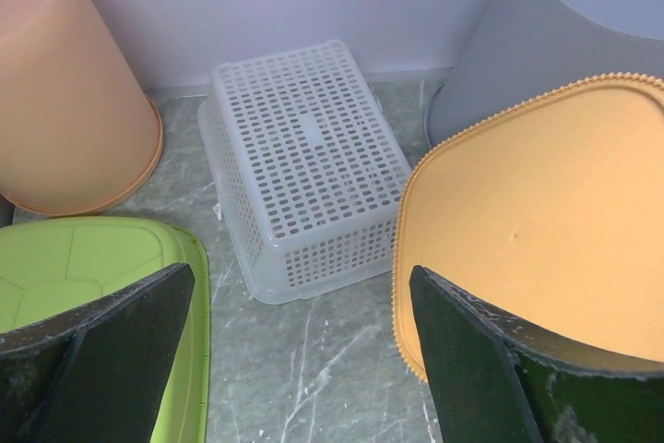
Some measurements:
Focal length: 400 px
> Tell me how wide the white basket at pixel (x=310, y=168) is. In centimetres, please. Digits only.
25.4
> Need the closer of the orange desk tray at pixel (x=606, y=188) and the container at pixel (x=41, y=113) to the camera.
orange desk tray
